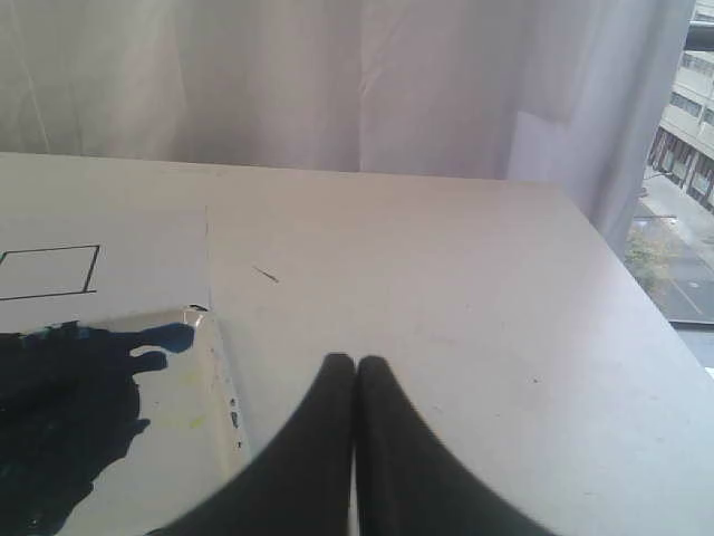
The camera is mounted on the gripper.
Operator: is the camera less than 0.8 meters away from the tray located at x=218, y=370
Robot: Yep.
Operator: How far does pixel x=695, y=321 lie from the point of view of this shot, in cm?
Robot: It's about 166.9 centimeters away.
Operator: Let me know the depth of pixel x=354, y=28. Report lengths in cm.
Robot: About 70.7 centimeters from the camera.
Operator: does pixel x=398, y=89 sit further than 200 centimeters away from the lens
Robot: Nope.
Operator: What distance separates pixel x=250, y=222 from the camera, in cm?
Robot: I'd say 60.4 centimeters.
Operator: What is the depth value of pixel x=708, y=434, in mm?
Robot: About 359 millimeters.
